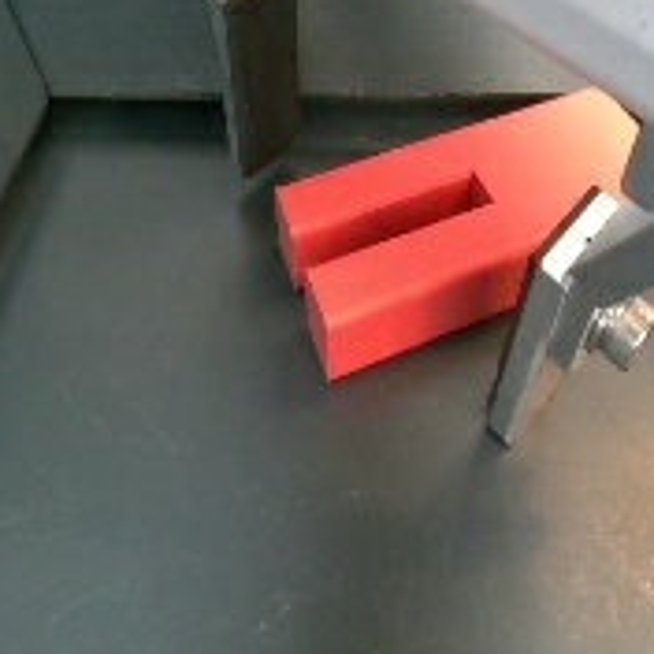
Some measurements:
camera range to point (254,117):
6.4 in.
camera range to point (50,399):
5.4 in.
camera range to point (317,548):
4.6 in.
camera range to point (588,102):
6.5 in.
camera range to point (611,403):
5.2 in.
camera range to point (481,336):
5.7 in.
